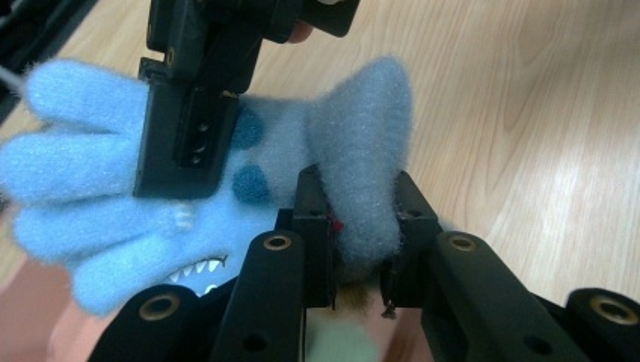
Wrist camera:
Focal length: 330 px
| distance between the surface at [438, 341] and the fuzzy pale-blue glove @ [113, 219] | 4 inches |
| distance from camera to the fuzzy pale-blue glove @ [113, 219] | 4 inches |
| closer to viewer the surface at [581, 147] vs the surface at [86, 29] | The surface at [581, 147] |
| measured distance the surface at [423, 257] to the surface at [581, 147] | 8 inches |
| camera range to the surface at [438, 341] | 3 inches |
